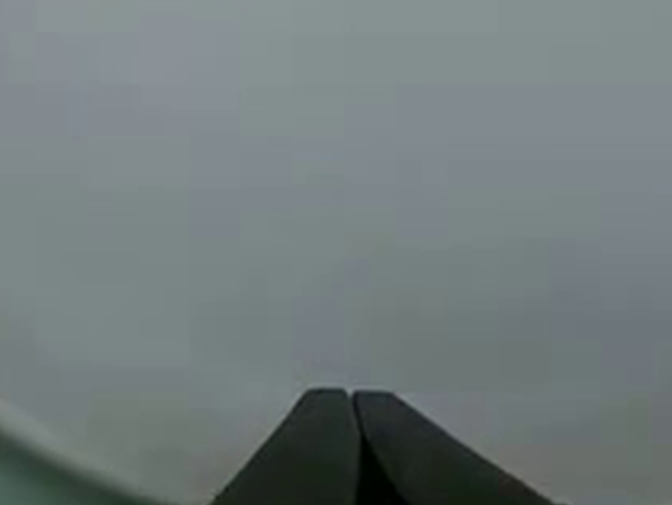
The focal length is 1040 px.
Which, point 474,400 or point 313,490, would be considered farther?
point 474,400

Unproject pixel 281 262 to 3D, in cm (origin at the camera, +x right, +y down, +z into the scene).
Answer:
(-0.7, 0.1, 13.3)

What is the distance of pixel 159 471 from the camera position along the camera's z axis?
12.1 cm

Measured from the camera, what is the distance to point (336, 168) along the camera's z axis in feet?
0.446

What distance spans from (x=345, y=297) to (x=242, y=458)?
0.024 m

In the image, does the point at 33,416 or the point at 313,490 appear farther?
the point at 33,416

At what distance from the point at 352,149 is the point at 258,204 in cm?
1.4

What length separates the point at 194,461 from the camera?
0.401ft

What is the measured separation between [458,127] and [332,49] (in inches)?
0.76

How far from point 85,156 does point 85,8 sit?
20mm

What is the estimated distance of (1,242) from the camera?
129 mm

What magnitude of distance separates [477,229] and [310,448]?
55mm

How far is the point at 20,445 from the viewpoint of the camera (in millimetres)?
120

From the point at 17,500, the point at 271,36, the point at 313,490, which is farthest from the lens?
the point at 271,36

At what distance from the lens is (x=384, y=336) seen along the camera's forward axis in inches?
5.19

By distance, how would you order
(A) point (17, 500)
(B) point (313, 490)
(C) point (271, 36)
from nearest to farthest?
(B) point (313, 490) < (A) point (17, 500) < (C) point (271, 36)

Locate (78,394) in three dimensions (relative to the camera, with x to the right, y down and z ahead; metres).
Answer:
(-0.031, 0.017, 0.124)

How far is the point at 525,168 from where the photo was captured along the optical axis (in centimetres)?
13.7

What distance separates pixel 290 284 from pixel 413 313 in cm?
1.6

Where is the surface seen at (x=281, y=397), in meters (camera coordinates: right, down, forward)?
(-0.007, 0.018, 0.128)

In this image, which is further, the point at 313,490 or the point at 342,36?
the point at 342,36

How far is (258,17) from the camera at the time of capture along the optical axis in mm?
138

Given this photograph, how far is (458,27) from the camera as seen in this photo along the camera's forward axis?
0.139m
